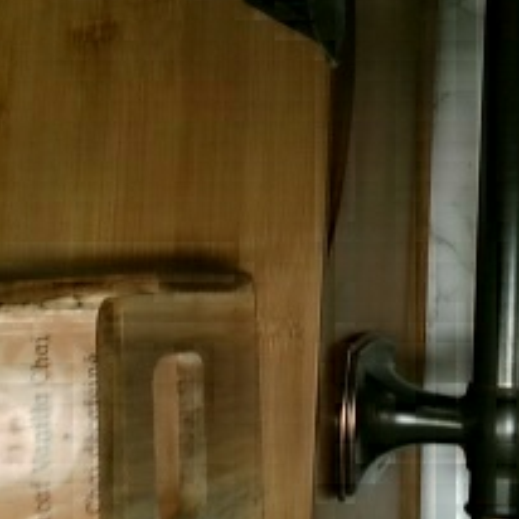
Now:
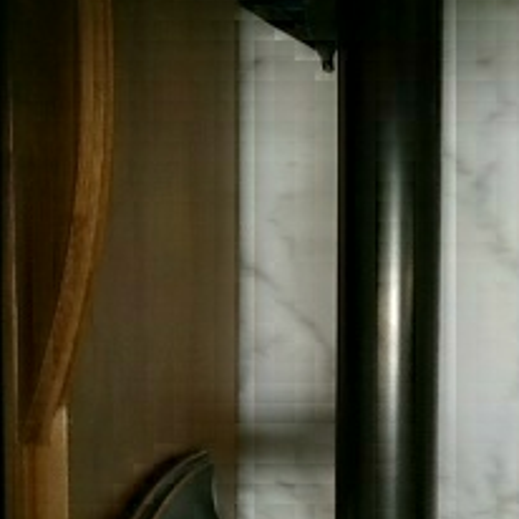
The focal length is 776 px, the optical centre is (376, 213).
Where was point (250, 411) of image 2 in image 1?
[433, 343]
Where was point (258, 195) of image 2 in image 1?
[446, 190]
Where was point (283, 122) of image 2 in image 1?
[464, 139]
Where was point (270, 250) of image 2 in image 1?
[454, 229]
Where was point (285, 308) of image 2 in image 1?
[464, 271]
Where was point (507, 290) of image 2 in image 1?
out of view
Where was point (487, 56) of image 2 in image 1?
out of view
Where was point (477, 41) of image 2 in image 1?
out of view
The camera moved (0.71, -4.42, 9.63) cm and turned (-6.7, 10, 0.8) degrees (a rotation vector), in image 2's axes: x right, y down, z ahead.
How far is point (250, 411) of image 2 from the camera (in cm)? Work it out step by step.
Match in image 1: (433, 343)
Lens distortion: small
Without the rotation = (433, 343) rotated by (6.7, -10, -0.8) degrees = (298, 251)
Parallax in y = 251 - 411 = -160 px
Pixels from centre = 251 - 213 = 38 px
Depth = (focal length * move down - pixels from centre * move ahead) / parallax = (776 * (-4.42) - 38 * 9.63) / (-160) = (-3429.92 - 365.94) / (-160) = -3795.86 / (-160) = 23.7 cm
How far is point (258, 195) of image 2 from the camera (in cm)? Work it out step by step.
Match in image 1: (446, 190)
Lens distortion: small
Without the rotation = (446, 190) rotated by (6.7, -10, -0.8) degrees = (309, 98)
Parallax in y = 98 - 195 = -97 px
Pixels from centre = 98 - 213 = -115 px
Depth = (focal length * move down - pixels from centre * move ahead) / parallax = (776 * (-4.42) - (-115) * 9.63) / (-97) = (-3429.92 - (-1107.45)) / (-97) = -2322.47 / (-97) = 23.9 cm
